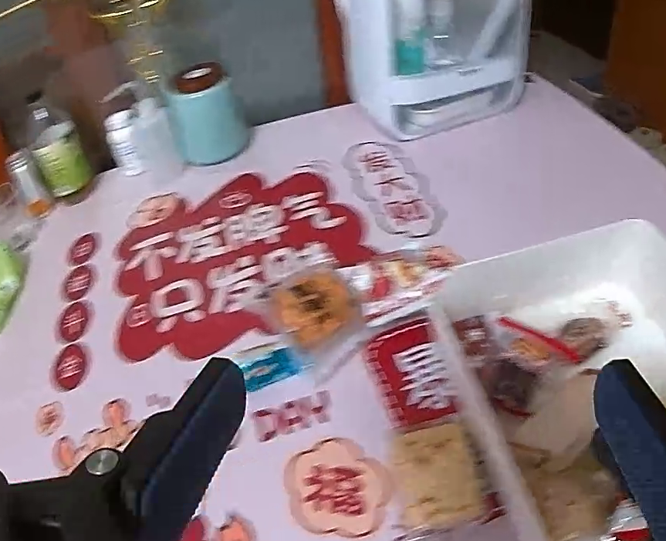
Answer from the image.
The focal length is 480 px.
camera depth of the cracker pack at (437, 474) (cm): 34
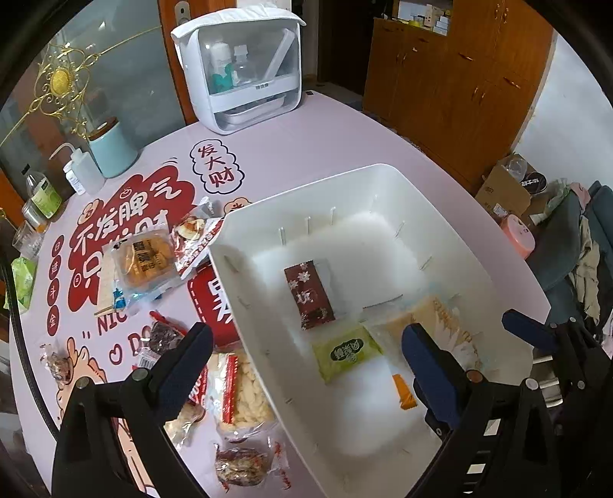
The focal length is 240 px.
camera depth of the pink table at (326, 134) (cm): 48
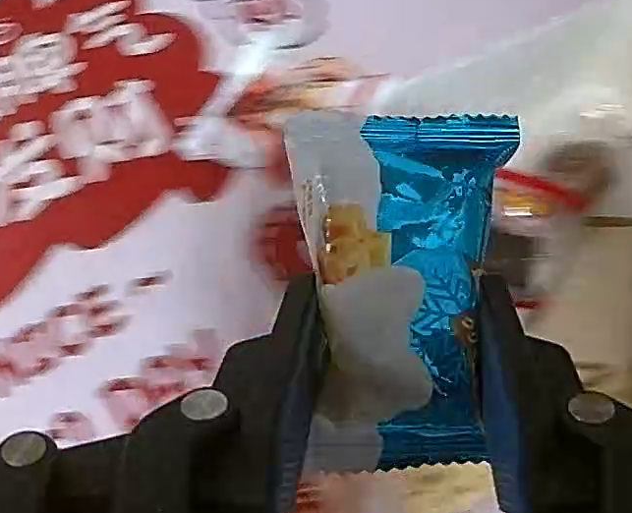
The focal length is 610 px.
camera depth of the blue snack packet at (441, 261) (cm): 11
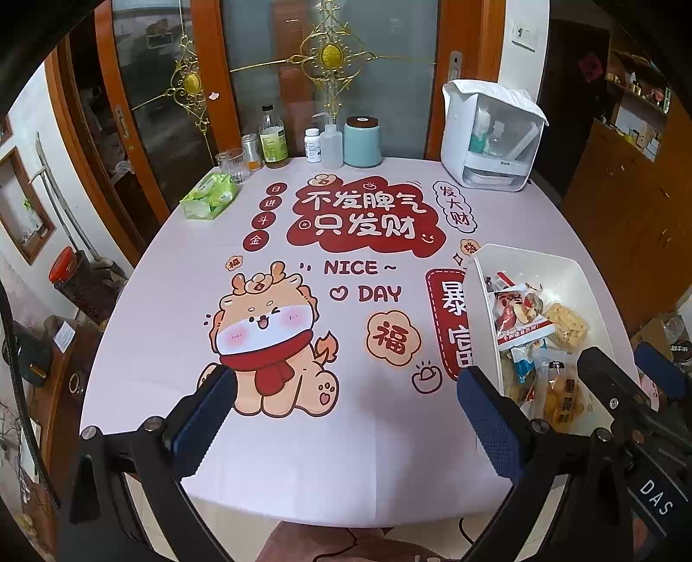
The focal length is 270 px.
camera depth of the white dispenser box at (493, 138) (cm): 54
